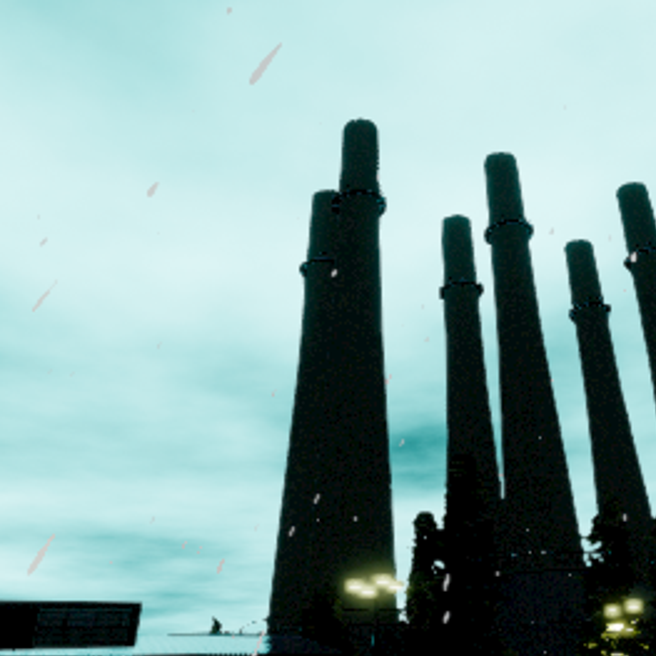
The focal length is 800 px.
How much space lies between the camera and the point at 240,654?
40.8m

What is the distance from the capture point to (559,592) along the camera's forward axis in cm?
5380

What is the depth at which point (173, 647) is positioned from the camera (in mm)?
43964

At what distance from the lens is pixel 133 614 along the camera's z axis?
43507mm
